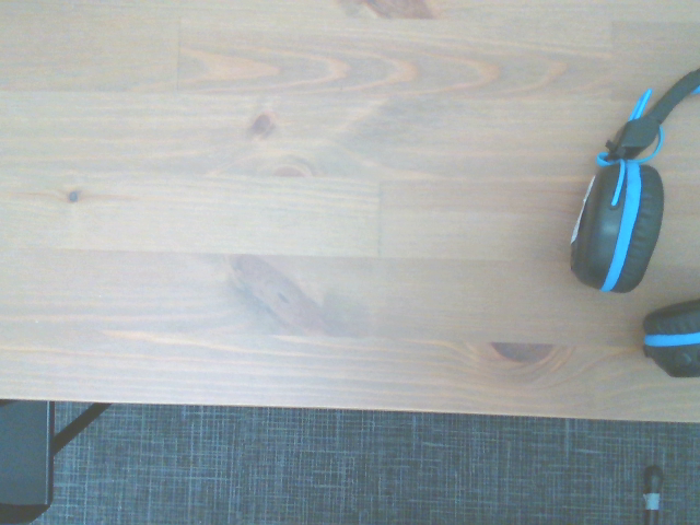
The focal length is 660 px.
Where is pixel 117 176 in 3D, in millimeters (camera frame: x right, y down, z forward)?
(-129, -44, 369)

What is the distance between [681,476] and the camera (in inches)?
41.29

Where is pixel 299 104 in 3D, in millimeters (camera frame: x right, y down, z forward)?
(-29, -84, 366)

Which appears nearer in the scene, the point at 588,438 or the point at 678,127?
the point at 678,127

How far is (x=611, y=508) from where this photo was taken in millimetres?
1051

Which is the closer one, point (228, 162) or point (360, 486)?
point (228, 162)

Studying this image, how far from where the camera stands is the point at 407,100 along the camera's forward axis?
1.193 ft

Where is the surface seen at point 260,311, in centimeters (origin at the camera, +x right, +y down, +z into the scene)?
(-5.0, 3.0, 36.4)

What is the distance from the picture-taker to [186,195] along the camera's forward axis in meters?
0.367

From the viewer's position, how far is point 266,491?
1.061 meters

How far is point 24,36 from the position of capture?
0.374m

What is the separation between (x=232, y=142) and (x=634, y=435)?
0.925m

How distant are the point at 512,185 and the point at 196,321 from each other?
18.7 centimetres

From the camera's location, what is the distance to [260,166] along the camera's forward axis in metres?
0.366

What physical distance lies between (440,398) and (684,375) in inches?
4.65

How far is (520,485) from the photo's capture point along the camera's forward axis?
1062mm

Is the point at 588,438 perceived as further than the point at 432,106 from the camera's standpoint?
Yes

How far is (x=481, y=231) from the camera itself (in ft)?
1.177

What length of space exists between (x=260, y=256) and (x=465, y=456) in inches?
31.73

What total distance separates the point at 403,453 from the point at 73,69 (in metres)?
0.845

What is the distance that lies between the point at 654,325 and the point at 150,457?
929 mm
